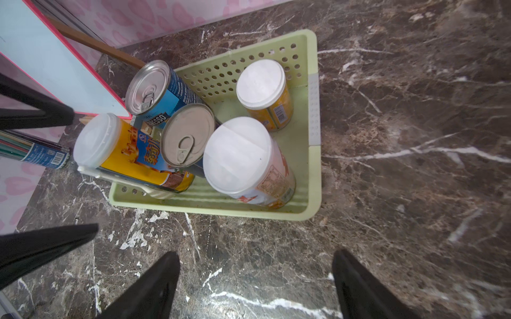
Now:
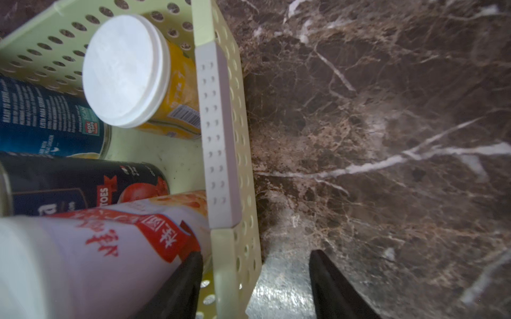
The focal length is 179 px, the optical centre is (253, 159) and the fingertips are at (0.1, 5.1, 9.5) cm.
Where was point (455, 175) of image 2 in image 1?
[443, 163]
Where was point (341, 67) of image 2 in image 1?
[373, 99]
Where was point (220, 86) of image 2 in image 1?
[319, 90]
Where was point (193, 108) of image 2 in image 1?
[284, 108]
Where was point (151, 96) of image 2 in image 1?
[276, 94]
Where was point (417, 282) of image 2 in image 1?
[419, 227]
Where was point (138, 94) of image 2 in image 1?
[270, 93]
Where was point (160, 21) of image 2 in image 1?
[284, 62]
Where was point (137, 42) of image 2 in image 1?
[273, 70]
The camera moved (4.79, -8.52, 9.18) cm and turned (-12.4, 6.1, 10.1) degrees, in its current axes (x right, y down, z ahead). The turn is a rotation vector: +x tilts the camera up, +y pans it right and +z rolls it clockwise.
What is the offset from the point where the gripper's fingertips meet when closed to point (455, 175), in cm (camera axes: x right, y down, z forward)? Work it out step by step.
Same point in image 1: (443, 163)
Lens distortion: small
Corrected for the turn = (443, 163) rotated by (12.4, -6.1, -10.1) degrees = (407, 95)
Parallax in y = 95 - 175 = -80 px
Pixels from centre = 95 - 159 = -64 px
Depth = (focal length * move down - pixels from centre * move ahead) / parallax = (179 * (-8.52) - (-64) * 9.18) / (-80) = (-1525.08 - (-587.52)) / (-80) = -937.56 / (-80) = 11.7 cm
Right of the camera = (x - centre x) * depth / focal length = (455 - 253) * 11.7 / 179 = 13.2 cm
Down from the camera = (y - centre y) * depth / focal length = (175 - 159) * 11.7 / 179 = 1.0 cm
From the fingertips = (right, down, depth) - fingertips = (13.2, 1.0, 11.7) - (0.1, 5.1, 9.5) = (13.1, -4.1, 2.2) cm
Between the fingers? no
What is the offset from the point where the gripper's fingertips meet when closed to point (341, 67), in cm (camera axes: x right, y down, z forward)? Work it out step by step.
Same point in image 1: (373, 99)
Lens distortion: small
Corrected for the turn = (373, 99) rotated by (12.4, -6.1, -10.1) degrees = (343, 37)
Parallax in y = 37 - 67 = -30 px
Pixels from centre = 37 - 159 = -122 px
Depth = (focal length * move down - pixels from centre * move ahead) / parallax = (179 * (-8.52) - (-122) * 9.18) / (-30) = (-1525.08 - (-1119.96)) / (-30) = -405.12 / (-30) = 13.5 cm
Right of the camera: about 6.6 cm
Down from the camera: about -6.5 cm
From the fingertips = (right, down, depth) - fingertips = (6.6, -6.5, 13.5) - (0.1, 5.1, 9.5) = (6.5, -11.6, 4.0) cm
Between the fingers? no
